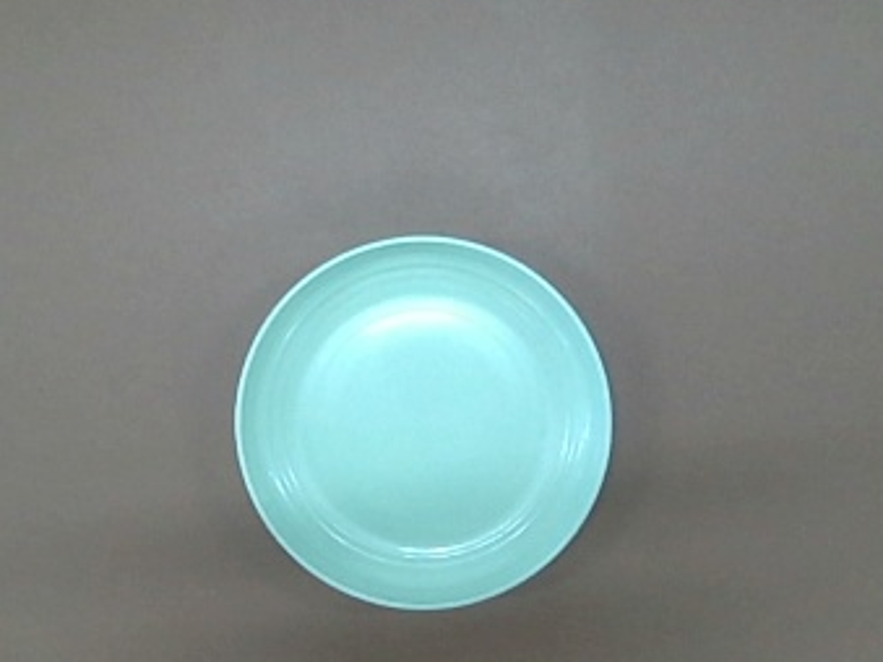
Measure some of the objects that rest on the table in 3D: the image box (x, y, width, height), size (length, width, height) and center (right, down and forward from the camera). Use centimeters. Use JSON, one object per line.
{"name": "light green plate", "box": [237, 237, 375, 373], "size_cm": [19.1, 19.1, 2.3], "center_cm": [-1.0, 4.9, 54.2]}

